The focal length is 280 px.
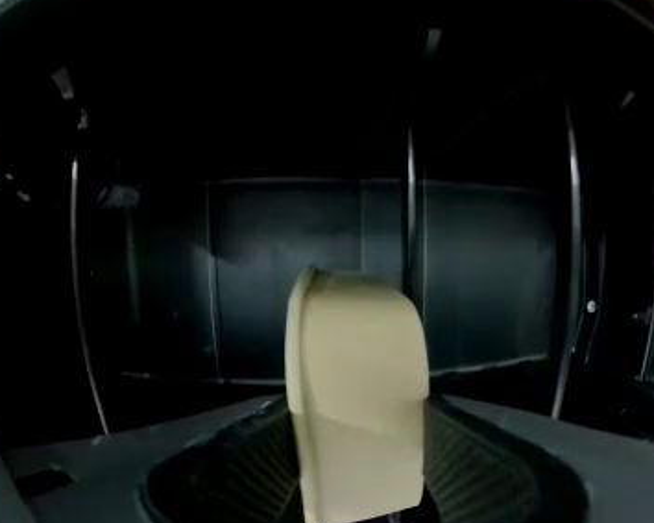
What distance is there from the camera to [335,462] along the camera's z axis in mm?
86

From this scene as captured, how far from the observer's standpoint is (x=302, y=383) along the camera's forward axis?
0.293ft

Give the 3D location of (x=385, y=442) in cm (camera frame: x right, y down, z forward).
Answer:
(1.9, 6.5, 8.7)

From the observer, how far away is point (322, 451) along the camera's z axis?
86 mm

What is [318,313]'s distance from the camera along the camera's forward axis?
9.9cm

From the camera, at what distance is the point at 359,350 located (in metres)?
0.094

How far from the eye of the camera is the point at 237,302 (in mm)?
342

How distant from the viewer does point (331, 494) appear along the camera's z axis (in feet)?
0.284

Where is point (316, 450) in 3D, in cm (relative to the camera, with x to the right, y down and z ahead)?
(-0.5, 6.5, 8.6)

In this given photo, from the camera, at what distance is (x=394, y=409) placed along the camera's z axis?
8.9 centimetres

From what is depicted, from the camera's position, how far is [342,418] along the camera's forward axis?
8.7 centimetres

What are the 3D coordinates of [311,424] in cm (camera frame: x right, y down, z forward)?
(-0.6, 5.5, 8.6)
